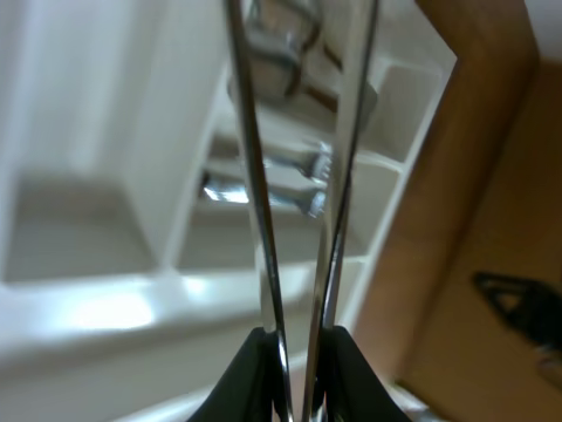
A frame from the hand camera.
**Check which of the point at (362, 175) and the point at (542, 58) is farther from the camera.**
The point at (542, 58).

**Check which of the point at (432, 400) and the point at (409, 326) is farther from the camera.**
The point at (432, 400).

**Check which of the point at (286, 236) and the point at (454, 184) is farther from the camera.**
The point at (454, 184).

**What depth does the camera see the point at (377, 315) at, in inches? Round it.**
25in.

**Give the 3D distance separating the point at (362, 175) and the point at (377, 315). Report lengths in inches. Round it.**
13in.

